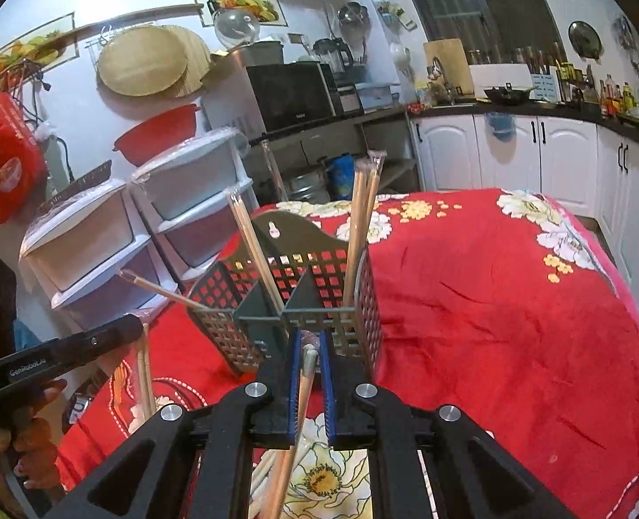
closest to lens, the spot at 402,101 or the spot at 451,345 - The spot at 451,345.
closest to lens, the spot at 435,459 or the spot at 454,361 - The spot at 435,459.
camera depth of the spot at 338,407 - 7.1 centimeters.
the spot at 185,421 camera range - 5.9 centimeters.
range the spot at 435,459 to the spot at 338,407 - 3.3 centimeters.
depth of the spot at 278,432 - 6.0 centimeters.
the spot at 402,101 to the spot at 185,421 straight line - 206.6 centimeters.
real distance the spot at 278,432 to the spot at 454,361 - 21.6 centimeters.
